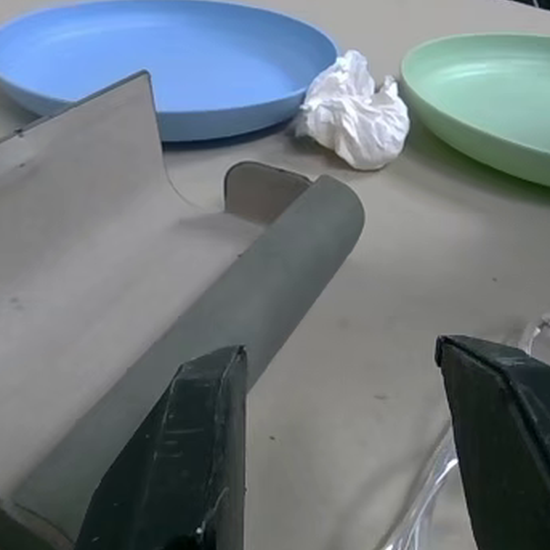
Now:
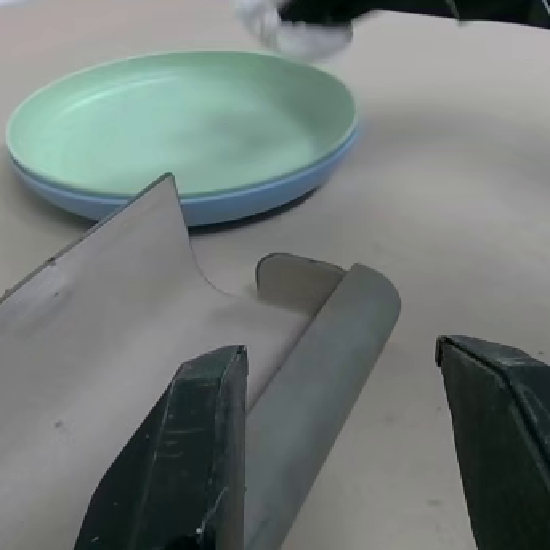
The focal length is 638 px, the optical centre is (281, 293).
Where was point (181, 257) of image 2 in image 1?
[151, 159]
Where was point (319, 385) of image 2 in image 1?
[277, 275]
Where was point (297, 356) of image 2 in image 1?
[258, 247]
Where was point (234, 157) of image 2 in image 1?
[211, 87]
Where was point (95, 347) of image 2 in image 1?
[56, 232]
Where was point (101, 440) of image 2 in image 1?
[56, 321]
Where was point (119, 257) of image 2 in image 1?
[87, 146]
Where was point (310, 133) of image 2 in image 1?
[288, 73]
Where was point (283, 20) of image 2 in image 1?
moved
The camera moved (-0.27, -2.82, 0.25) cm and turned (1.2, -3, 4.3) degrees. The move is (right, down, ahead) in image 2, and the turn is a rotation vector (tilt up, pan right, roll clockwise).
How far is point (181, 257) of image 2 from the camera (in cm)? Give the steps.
Same point in image 1: (151, 159)
Lens distortion: small
Corrected for the turn = (151, 159) rotated by (-1.2, 3, -4.3) degrees = (177, 183)
Shift in y = 183 − 257 = -74 px
Pixels from centre = 183 − 293 = -110 px
Depth = (focal length × move down − pixels from centre × move ahead) / shift = (638 × (-2.82) − (-110) × 0.25) / (-74) = (-1799.16 − (-27.5)) / (-74) = -1771.66 / (-74) = 23.9 cm
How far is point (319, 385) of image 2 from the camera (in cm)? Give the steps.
Same point in image 1: (277, 275)
Lens distortion: small
Corrected for the turn = (277, 275) rotated by (-1.2, 3, -4.3) degrees = (310, 287)
Shift in y = 287 − 385 = -98 px
Pixels from centre = 287 − 293 = -6 px
Depth = (focal length × move down − pixels from centre × move ahead) / shift = (638 × (-2.82) − (-6) × 0.25) / (-98) = (-1799.16 − (-1.5)) / (-98) = -1797.66 / (-98) = 18.3 cm
